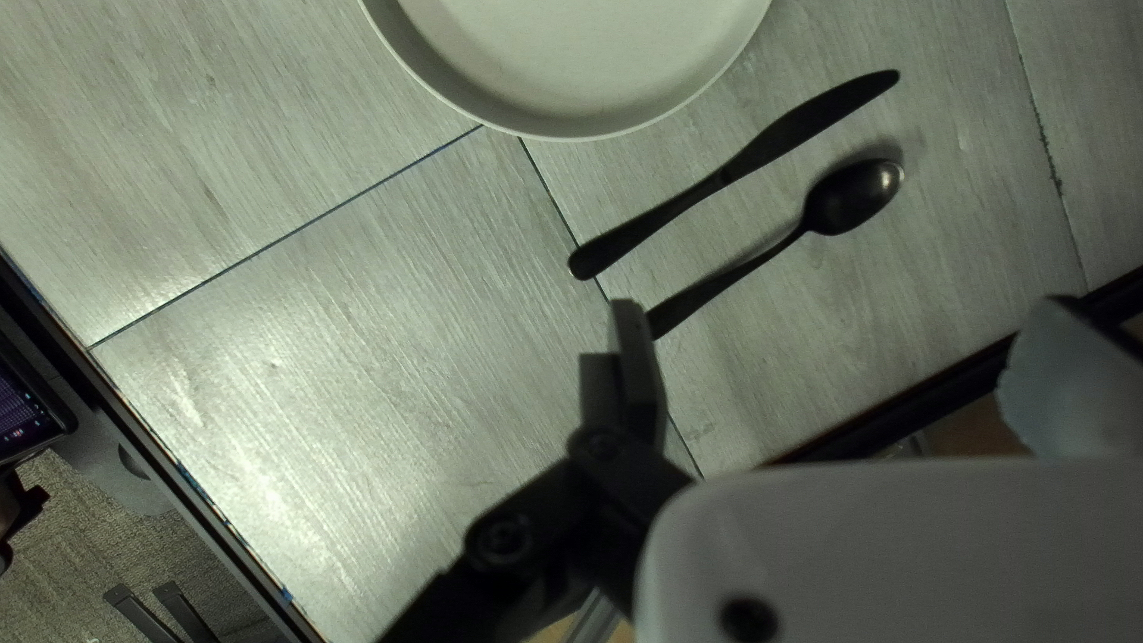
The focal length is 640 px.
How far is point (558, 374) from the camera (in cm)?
44.2
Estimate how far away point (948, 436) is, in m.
0.479
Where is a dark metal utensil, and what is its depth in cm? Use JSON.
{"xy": [831, 106], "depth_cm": 40.6}
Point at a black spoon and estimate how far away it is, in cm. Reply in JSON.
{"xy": [855, 190], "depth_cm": 40.2}
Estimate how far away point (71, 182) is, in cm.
38.0
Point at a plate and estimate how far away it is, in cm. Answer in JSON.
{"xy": [565, 70], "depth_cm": 38.3}
